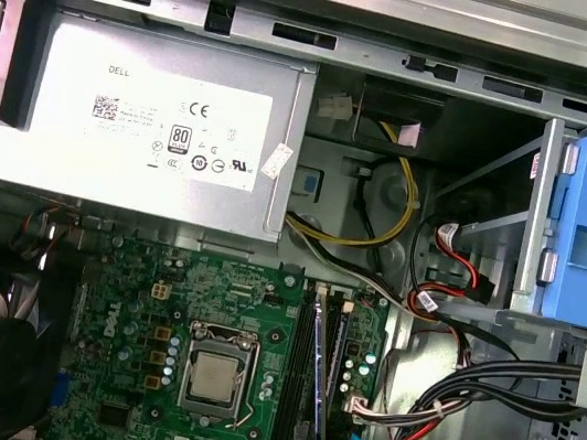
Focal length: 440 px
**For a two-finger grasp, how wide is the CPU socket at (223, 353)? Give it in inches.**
That'd be about 1.9 in.

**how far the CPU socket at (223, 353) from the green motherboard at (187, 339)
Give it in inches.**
Around 1.2 in, point to point.

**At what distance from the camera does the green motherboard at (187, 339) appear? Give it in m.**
Close to 0.324 m.

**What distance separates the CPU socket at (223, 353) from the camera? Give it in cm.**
The CPU socket at (223, 353) sits about 32.2 cm away.

